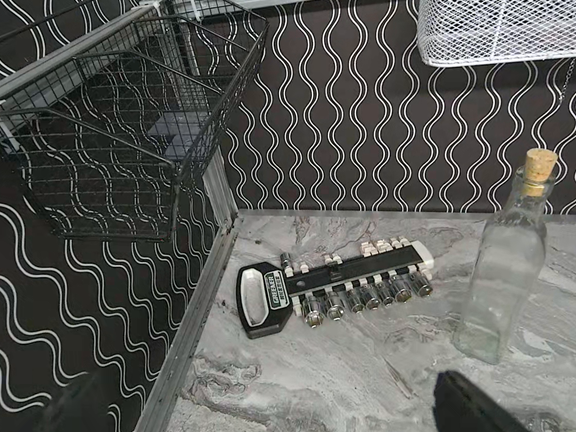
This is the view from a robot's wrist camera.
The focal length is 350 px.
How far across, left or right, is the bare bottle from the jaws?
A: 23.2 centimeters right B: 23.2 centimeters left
A
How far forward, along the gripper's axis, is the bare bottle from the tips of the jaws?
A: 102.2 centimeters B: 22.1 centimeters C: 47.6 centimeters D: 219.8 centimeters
B
